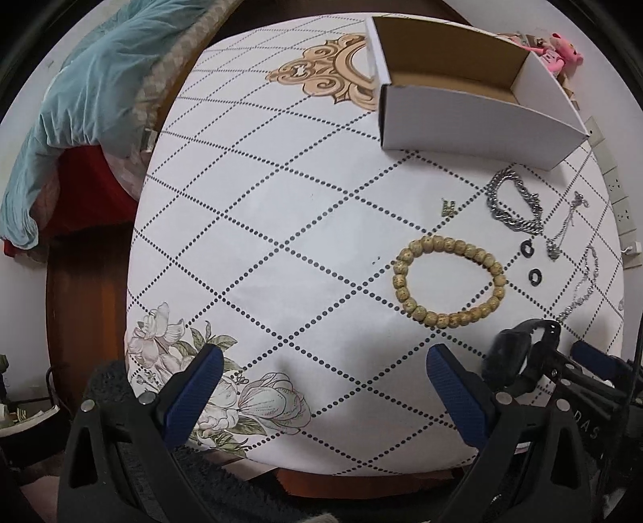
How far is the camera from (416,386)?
5.95 inches

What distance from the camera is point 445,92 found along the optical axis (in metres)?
0.105

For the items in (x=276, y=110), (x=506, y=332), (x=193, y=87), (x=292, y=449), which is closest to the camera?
(x=506, y=332)

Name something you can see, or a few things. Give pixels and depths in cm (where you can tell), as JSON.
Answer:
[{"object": "open box", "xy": [470, 93]}, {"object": "bead bracelet", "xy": [448, 281]}, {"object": "desk", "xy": [281, 225], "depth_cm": 18.0}]

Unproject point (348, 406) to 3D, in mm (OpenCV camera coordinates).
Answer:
(18, 94, 156)

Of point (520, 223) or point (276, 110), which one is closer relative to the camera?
point (520, 223)

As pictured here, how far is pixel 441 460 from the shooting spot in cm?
13.7

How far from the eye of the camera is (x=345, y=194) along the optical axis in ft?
0.578

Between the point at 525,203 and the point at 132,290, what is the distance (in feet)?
1.247

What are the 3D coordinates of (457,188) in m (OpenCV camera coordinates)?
(0.104, -0.066, 0.164)

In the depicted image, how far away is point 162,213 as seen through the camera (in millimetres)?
203

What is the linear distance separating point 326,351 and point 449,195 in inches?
5.76

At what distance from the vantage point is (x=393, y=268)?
0.161m

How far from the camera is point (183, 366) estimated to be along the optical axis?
0.179 m

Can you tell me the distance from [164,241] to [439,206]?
0.239 meters

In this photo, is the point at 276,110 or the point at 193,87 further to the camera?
the point at 193,87

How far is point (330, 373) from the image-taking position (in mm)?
162

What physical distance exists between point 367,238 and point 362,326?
6.1cm
